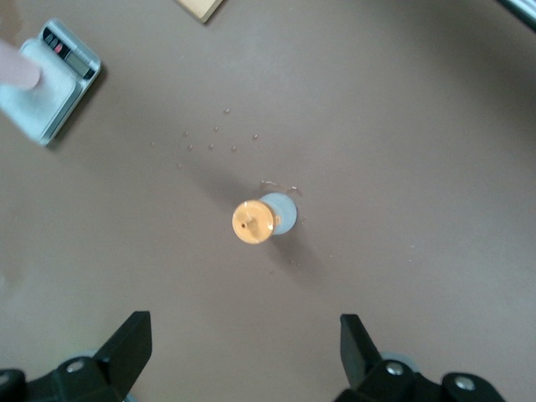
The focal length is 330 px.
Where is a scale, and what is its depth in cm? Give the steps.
Location: (39, 110)
Edges: (15, 124), (76, 37)
Apparent size = √((76 − 15)² + (124 − 37)²) = 106 px
Physical size ≈ 20.3 cm
Distance from the camera = focal length × physical size / apparent size = 330 × 20.3 / 106 = 63.2 cm
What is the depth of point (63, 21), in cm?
62.8
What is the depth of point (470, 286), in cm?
50.1
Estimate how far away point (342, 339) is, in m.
0.14
